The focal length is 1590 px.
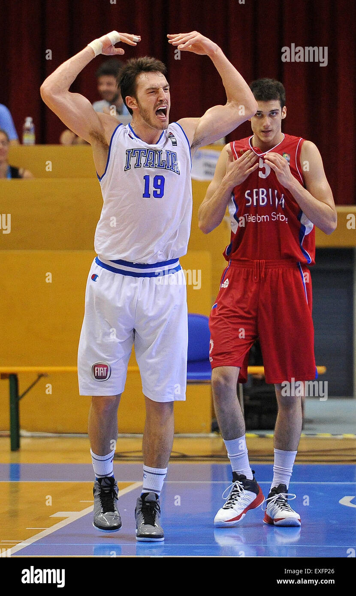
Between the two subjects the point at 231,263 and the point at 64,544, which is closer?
the point at 64,544

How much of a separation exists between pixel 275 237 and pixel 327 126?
16300 millimetres

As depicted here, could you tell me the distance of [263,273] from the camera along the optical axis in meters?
7.82

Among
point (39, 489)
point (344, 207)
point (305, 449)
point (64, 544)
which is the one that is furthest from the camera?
point (344, 207)

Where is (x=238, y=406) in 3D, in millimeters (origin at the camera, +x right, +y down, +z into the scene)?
(296, 533, 7797)

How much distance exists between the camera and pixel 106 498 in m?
7.07

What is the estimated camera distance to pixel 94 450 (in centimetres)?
704

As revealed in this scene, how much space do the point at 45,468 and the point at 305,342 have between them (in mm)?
4129

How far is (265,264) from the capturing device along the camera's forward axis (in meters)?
7.83

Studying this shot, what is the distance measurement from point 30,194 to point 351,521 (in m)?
8.84

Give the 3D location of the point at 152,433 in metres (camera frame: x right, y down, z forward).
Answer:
(-0.11, 0.59, 6.95)

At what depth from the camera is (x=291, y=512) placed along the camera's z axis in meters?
7.54

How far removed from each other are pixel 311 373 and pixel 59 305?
7.66 m

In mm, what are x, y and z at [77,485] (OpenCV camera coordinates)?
(-634, 1186, 10070)

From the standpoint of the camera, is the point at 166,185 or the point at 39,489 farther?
the point at 39,489

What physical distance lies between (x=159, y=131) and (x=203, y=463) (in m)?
5.18

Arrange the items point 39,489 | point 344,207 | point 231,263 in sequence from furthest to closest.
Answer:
1. point 344,207
2. point 39,489
3. point 231,263

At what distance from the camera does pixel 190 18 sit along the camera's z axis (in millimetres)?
23812

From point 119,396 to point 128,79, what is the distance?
55.5 inches

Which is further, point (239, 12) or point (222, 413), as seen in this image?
point (239, 12)

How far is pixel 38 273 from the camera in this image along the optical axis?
50.0 feet

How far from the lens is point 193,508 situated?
8.44 m

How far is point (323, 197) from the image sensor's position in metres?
7.82
